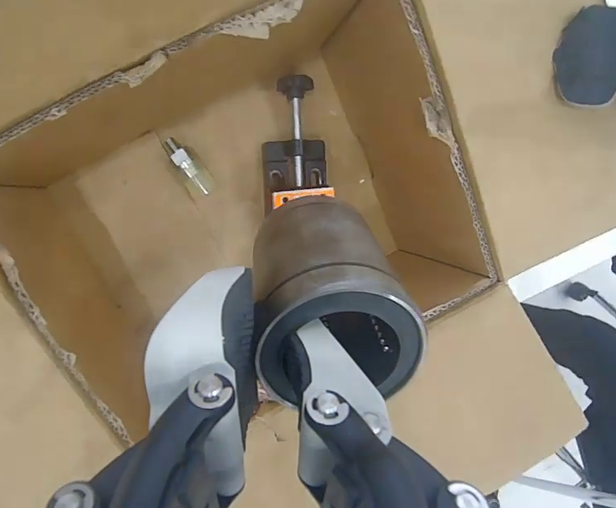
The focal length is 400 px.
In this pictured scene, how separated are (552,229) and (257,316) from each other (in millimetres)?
264

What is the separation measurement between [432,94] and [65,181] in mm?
319

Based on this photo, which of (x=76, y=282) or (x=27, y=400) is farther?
(x=76, y=282)

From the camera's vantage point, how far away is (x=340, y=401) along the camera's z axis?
0.093 meters

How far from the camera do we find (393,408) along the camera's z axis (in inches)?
10.56

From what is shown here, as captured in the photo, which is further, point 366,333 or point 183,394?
point 366,333

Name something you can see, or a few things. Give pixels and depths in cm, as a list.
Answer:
- metal tube (326, 263): 12.4 cm
- open box (372, 93): 34.8 cm
- orange clamp (294, 165): 38.4 cm

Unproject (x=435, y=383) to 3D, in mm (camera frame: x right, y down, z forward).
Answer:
(91, 91, 275)

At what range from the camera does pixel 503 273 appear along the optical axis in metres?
0.299

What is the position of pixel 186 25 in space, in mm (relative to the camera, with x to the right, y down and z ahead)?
(-66, -123, 222)

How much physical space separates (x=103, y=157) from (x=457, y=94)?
0.300 metres

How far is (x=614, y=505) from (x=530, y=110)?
38.45 inches

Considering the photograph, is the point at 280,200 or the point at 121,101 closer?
the point at 121,101

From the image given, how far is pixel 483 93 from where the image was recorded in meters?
0.274

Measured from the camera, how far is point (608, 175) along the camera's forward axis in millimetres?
299

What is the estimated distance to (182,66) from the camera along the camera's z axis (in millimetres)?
258

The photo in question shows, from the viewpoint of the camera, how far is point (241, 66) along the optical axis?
1.051 ft

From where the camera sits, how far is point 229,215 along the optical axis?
0.401 m
